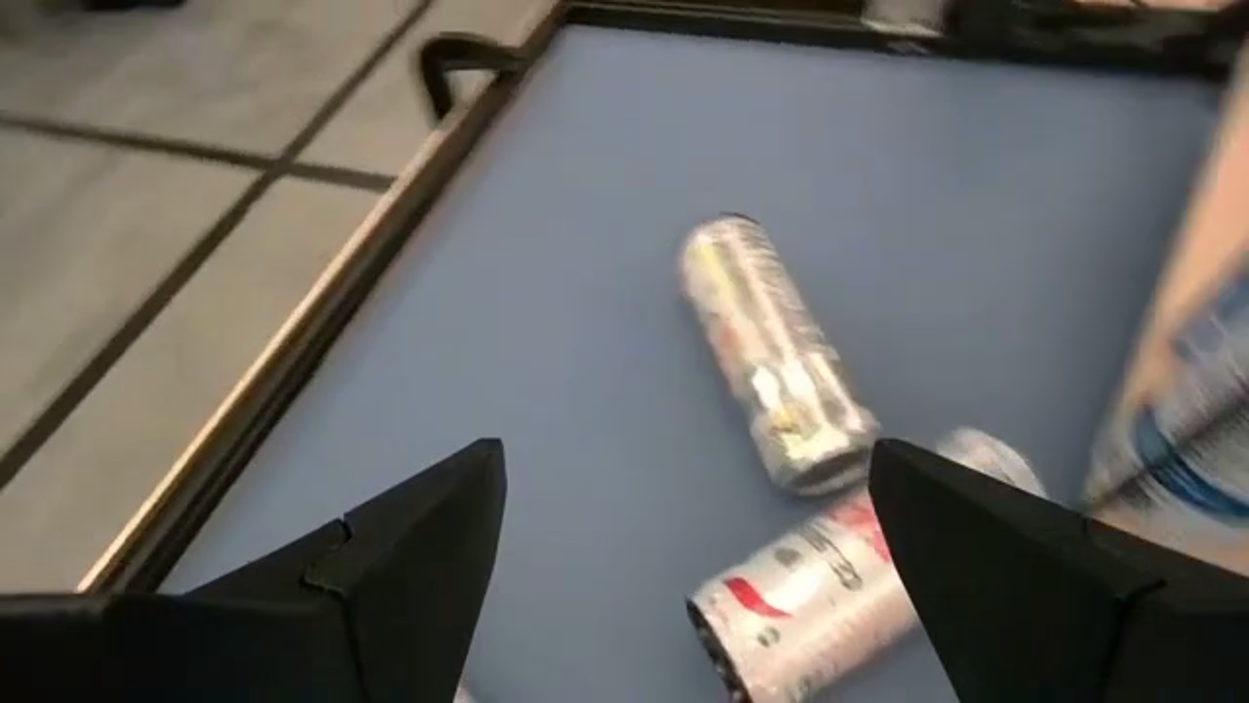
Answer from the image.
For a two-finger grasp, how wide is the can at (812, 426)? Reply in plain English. Around 5.4 cm across.
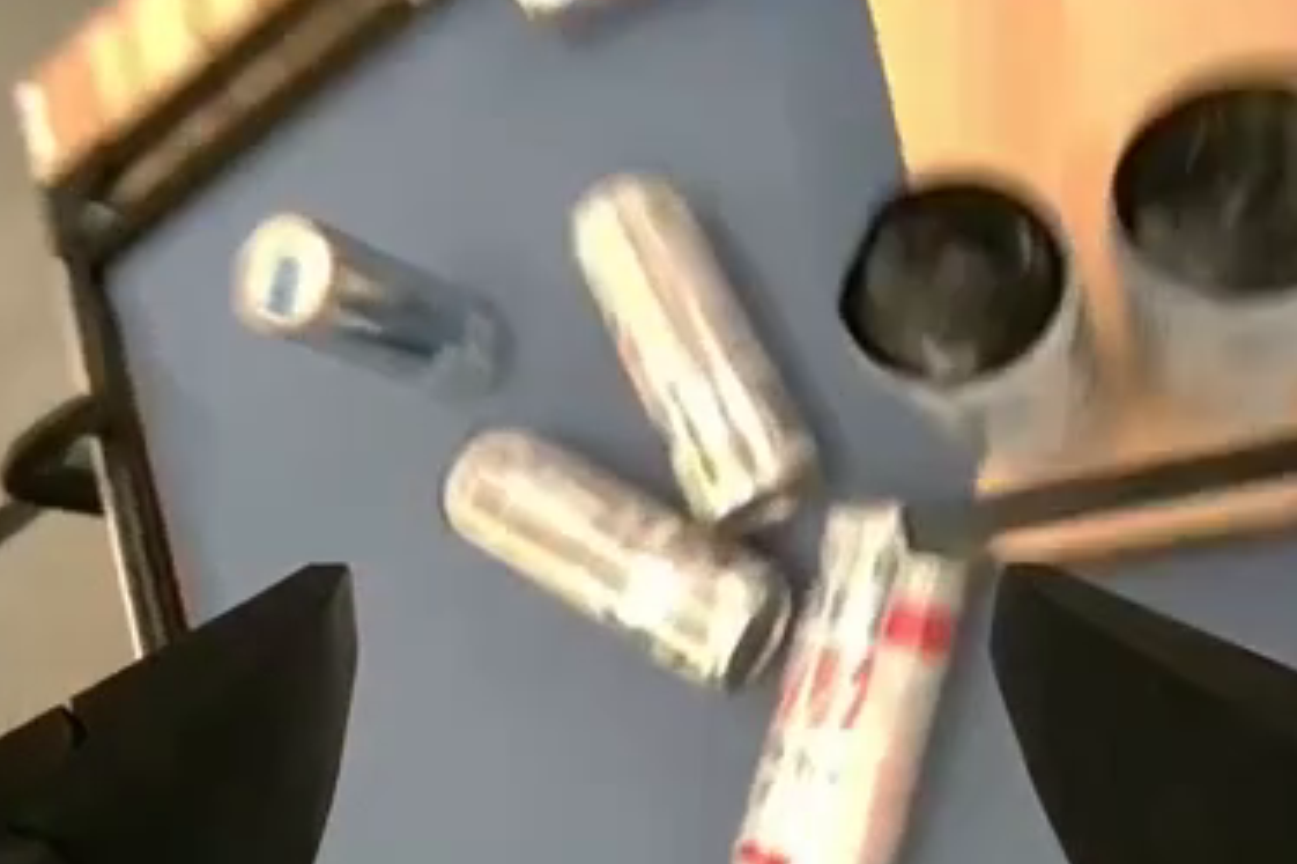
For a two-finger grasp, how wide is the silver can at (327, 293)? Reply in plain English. Around 4.5 cm across.
